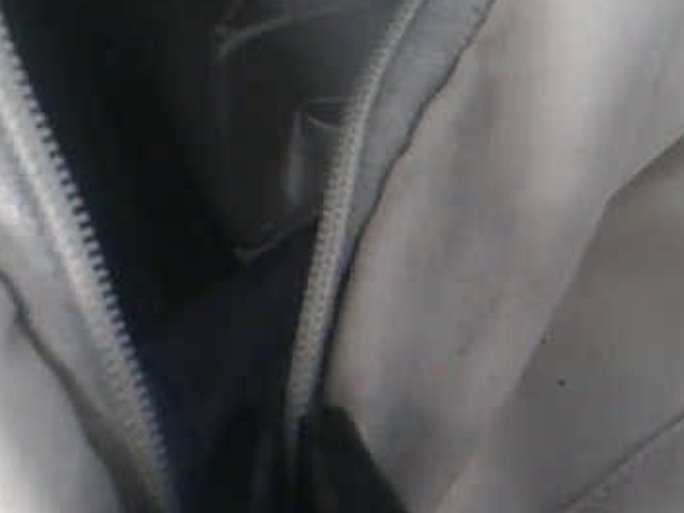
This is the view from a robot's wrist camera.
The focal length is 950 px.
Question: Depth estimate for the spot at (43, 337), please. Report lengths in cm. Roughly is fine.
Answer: I'd estimate 10 centimeters.

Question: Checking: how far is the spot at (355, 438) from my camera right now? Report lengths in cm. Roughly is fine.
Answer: The depth is 11 centimeters.

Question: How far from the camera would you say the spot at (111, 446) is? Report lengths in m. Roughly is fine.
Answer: Approximately 0.10 meters.

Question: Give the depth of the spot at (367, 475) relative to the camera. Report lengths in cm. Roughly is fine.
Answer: The spot at (367, 475) sits about 10 centimeters away.

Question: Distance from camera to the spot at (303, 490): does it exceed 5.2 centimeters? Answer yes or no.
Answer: yes

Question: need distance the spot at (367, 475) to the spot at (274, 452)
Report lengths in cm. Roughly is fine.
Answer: I'd say 1 centimeter.

